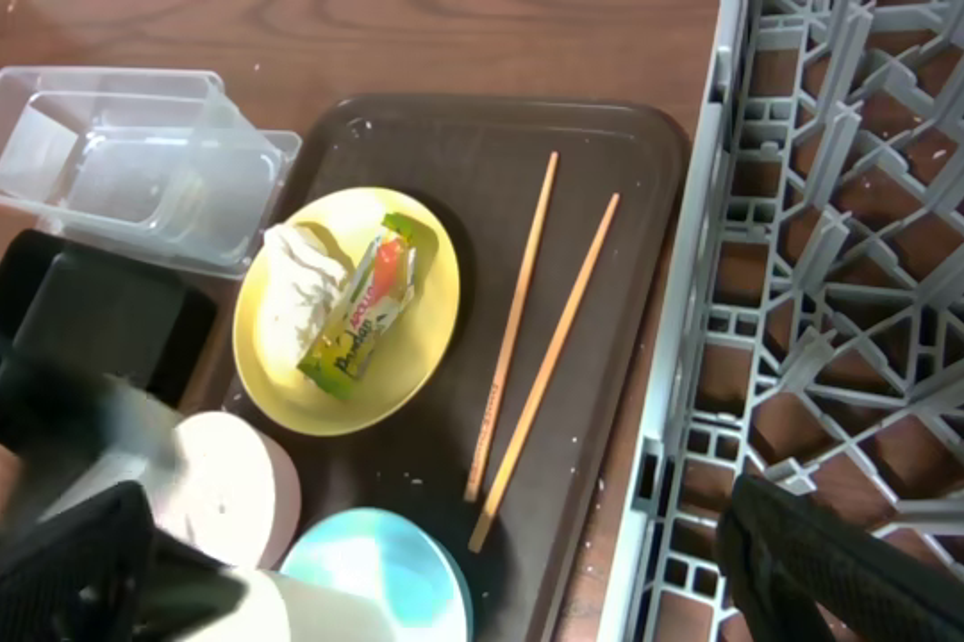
fingertip plane to the light-blue bowl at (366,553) = 17 cm
required vertical gripper shift to the light-blue bowl, wrist frame = Down by 19 cm
Euclidean distance to the plate at (343,216) from fingertips = 38 cm
remaining stroke from the gripper tips to the snack wrapper = 31 cm
the light-blue bowl lateral offset from jaws = Left by 4 cm
the snack wrapper side relative to gripper (left/right) = Left
